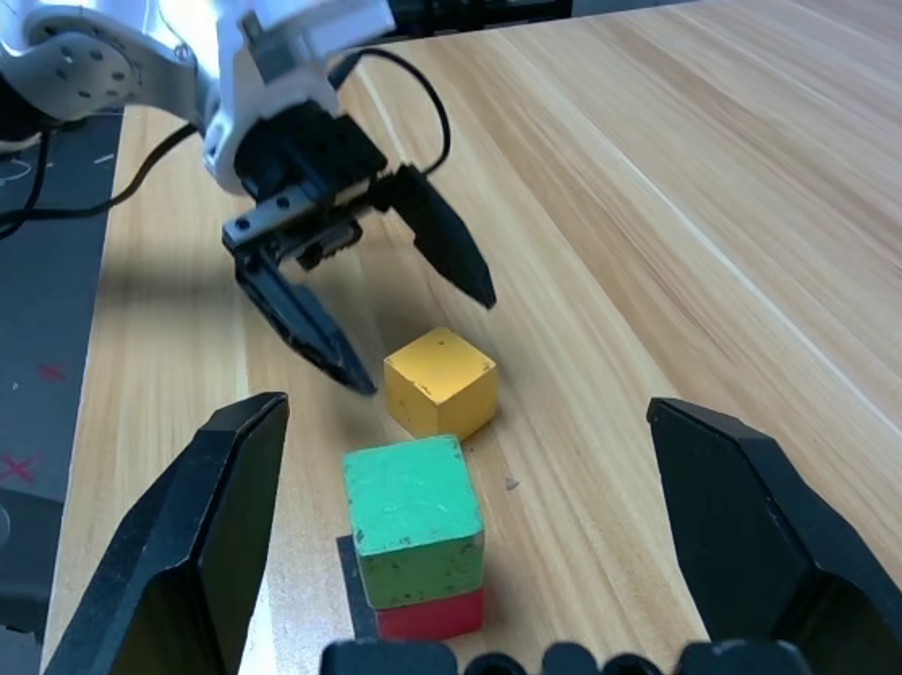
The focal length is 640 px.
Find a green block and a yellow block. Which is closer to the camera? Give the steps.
Green block: at (418, 536), depth ≈ 19.7 cm
Yellow block: at (441, 382), depth ≈ 29.0 cm
Comparison: 19.7 < 29.0
Answer: green block
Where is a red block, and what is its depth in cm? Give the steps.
Location: (447, 617)
Edges: (378, 631), (482, 609)
Size in pixels = √((482 − 378)² + (631 − 609)²) = 106 px
True size ≈ 3.9 cm
Distance = focal length × true size / size in pixels = 640 × 3.9 / 106 = 23.5 cm
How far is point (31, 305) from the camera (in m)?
1.649
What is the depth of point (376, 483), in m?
0.213
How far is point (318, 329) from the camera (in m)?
0.275
